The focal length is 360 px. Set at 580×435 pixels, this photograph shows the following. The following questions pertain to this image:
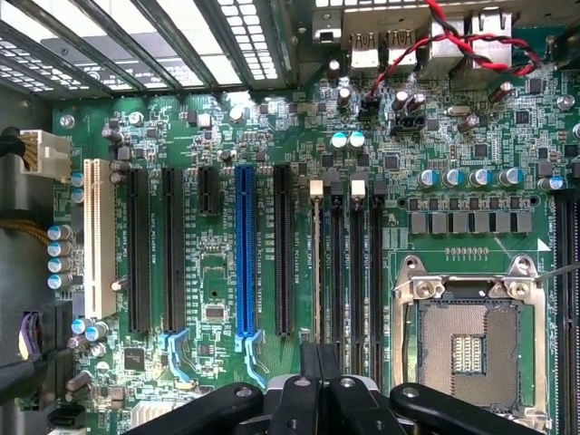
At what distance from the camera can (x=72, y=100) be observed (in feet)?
0.676

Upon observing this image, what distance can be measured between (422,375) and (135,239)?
6.73 inches

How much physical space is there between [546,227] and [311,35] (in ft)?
0.508

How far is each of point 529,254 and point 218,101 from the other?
7.29 inches

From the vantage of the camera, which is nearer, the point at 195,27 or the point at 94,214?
the point at 195,27

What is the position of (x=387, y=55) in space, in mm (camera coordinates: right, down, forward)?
(49, -83, 177)

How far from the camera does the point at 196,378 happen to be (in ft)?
0.655

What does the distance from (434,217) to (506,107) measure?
70 mm

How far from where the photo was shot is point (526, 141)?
0.602 ft

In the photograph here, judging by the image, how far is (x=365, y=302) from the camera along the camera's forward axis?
0.190m

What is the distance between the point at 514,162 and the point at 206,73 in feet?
0.540

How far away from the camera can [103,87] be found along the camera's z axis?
19.3 centimetres

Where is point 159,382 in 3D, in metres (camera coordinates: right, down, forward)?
(-0.074, 0.092, 0.202)

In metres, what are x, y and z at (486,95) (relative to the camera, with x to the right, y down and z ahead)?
(0.103, -0.066, 0.185)

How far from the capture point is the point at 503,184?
184 mm

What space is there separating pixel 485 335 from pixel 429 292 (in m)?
0.037

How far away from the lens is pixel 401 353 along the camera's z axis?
0.188m

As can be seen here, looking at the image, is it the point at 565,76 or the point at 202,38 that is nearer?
the point at 202,38

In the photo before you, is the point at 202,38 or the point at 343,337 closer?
the point at 202,38

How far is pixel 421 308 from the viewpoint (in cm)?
18.6

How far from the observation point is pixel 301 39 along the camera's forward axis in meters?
0.177
